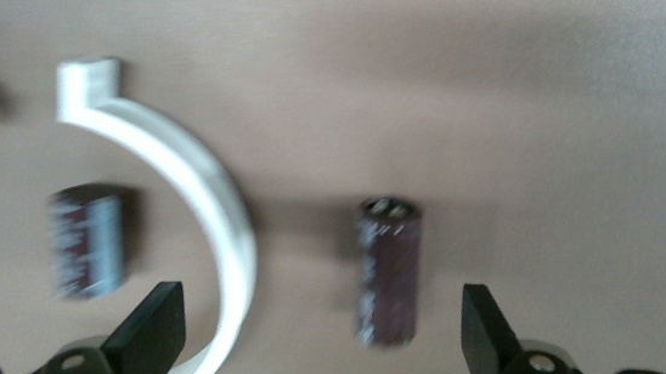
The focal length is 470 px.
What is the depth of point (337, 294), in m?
0.23
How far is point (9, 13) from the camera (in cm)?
21.4
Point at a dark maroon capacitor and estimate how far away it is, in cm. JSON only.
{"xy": [388, 273], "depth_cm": 20.5}
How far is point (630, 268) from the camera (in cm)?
22.2
